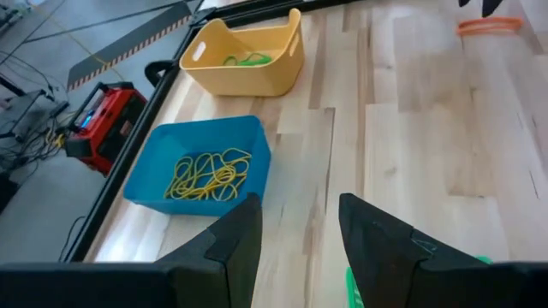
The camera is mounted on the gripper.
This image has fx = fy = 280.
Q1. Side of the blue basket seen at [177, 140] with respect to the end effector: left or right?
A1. left

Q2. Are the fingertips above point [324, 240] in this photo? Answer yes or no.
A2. yes

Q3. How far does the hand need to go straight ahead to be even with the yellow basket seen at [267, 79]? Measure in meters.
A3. 0.352

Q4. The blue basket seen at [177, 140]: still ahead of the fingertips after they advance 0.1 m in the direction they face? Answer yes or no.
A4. yes

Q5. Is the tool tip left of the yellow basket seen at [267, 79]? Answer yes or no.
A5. no

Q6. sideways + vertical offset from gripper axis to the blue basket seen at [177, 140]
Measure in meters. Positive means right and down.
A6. (-0.170, 0.073)

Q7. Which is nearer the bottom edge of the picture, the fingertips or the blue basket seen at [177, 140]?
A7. the fingertips

